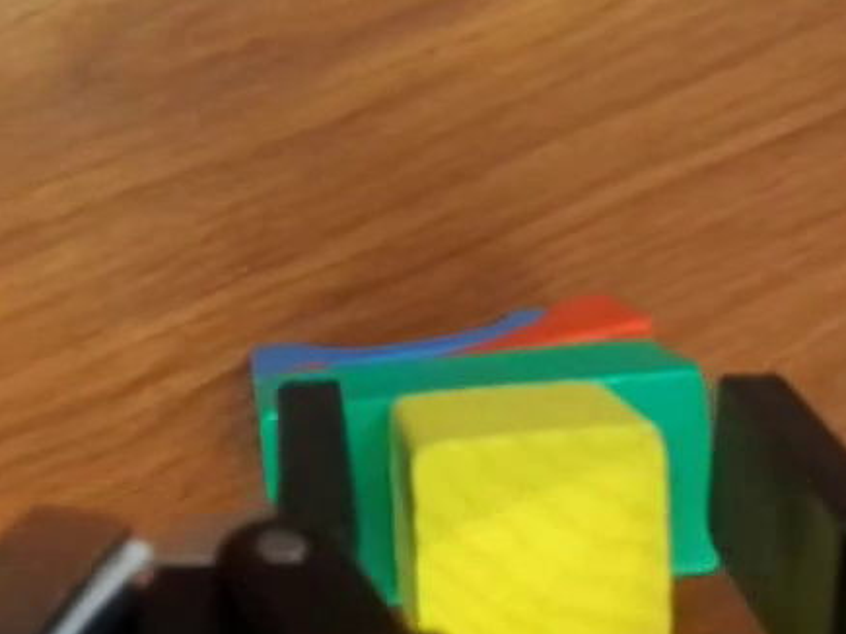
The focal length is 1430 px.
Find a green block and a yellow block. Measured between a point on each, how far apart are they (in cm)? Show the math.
Green block: at (633, 366), depth ≈ 19.3 cm
Yellow block: at (529, 459), depth ≈ 15.5 cm
Difference across the image ≈ 2.2 cm
Depth difference = 19.3 - 15.5 = 3.8 cm
Total distance = √(difference across the image² + depth difference²) = √(2.2² + 3.8²) = 4.4 cm
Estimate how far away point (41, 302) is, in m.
0.276
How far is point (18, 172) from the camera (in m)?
0.272
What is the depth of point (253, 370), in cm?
26.4
